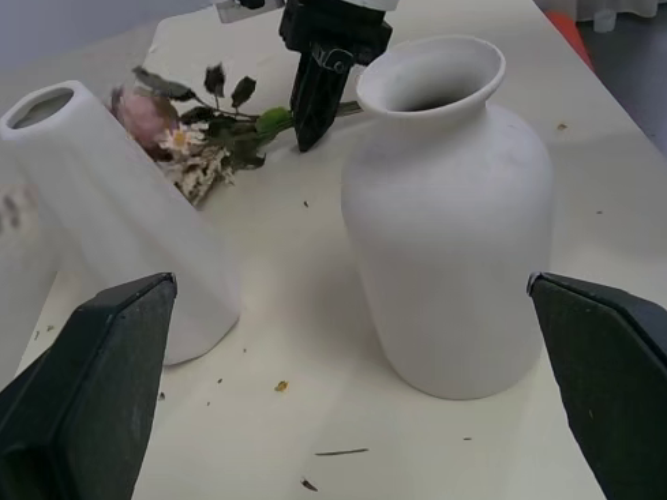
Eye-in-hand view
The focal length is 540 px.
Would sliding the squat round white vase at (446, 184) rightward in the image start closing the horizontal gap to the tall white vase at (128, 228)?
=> No
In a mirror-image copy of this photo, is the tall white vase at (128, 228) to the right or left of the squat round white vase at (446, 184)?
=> Right
